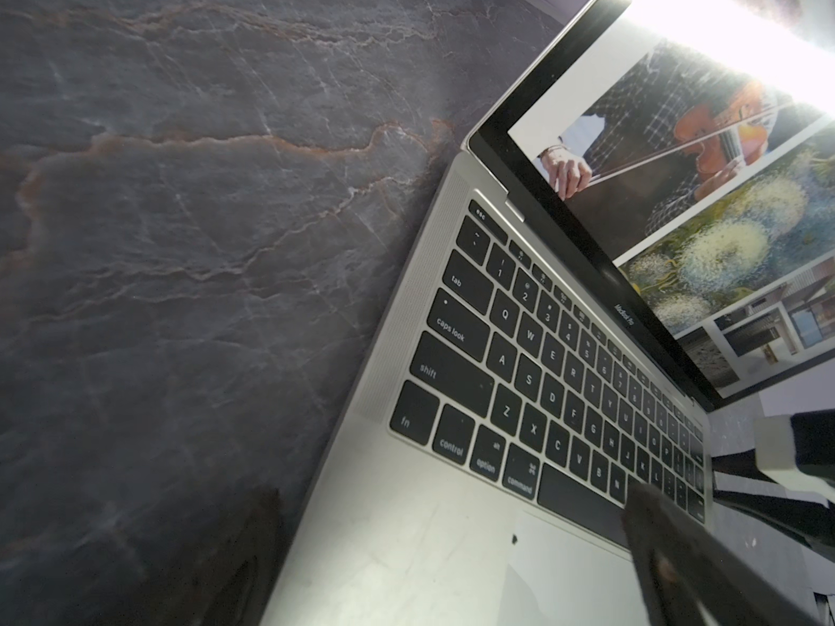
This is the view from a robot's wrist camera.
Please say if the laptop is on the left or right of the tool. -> right
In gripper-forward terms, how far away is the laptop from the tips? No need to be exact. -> 7 cm
